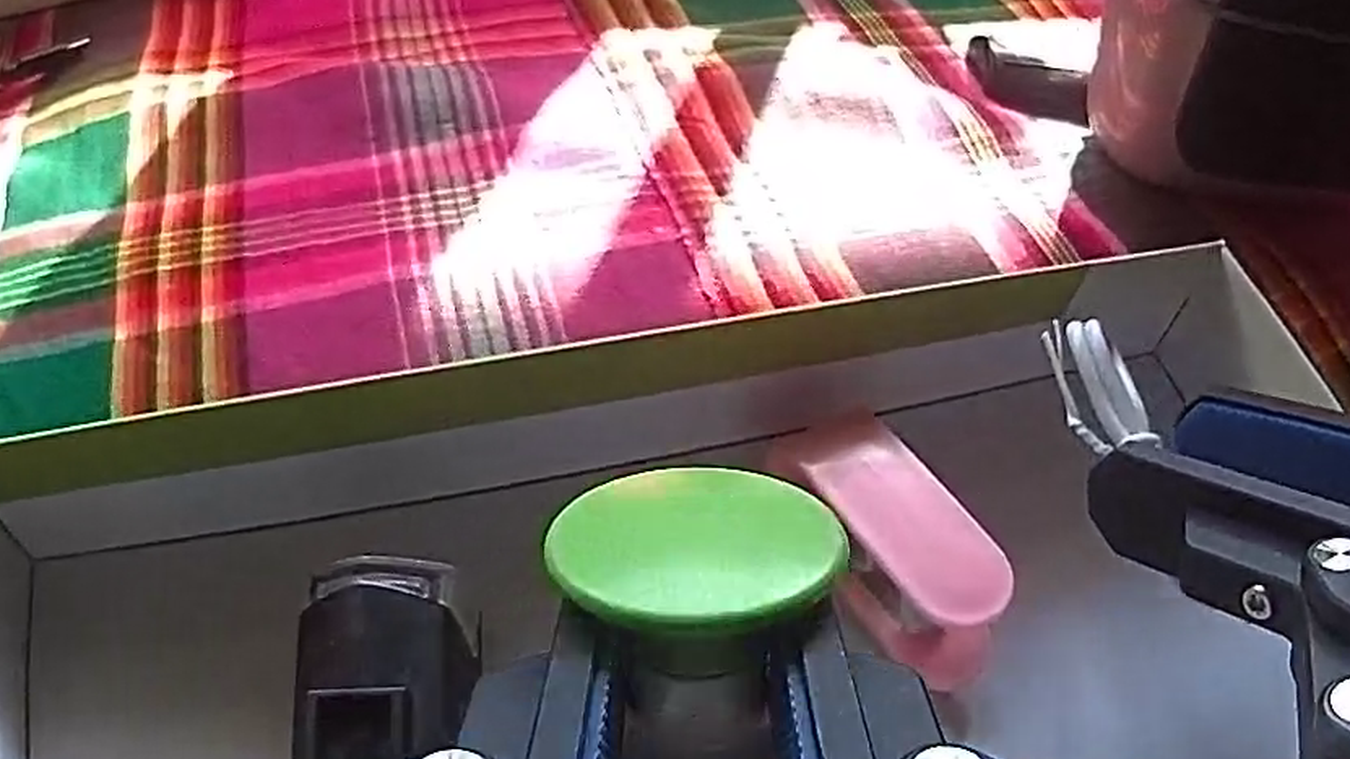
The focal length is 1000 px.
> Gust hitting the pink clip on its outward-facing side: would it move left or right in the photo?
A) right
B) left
B)
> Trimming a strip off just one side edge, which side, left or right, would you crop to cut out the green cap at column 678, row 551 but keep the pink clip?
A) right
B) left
B)
